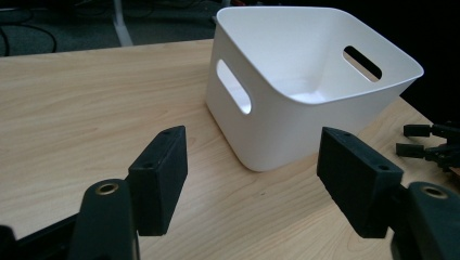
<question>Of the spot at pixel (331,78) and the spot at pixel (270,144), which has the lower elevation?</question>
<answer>the spot at pixel (331,78)</answer>
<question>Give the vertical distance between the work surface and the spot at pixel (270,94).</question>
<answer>139 mm</answer>
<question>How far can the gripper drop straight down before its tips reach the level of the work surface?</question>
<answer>188 mm</answer>
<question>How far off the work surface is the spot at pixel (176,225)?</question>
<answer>0 mm</answer>
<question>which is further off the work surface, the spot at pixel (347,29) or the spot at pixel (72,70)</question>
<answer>the spot at pixel (347,29)</answer>
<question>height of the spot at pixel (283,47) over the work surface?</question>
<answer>82 mm</answer>
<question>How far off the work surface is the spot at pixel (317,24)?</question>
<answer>121 mm</answer>
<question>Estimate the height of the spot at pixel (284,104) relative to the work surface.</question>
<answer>139 mm</answer>
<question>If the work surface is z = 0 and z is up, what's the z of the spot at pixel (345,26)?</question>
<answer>131 mm</answer>
